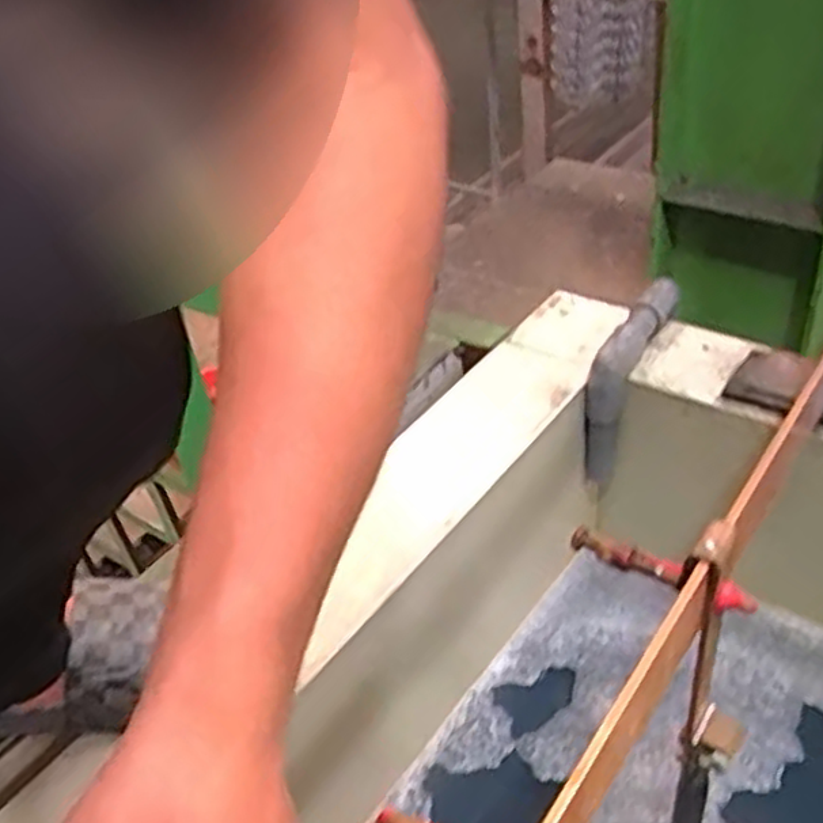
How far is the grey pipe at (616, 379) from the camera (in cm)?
87.1
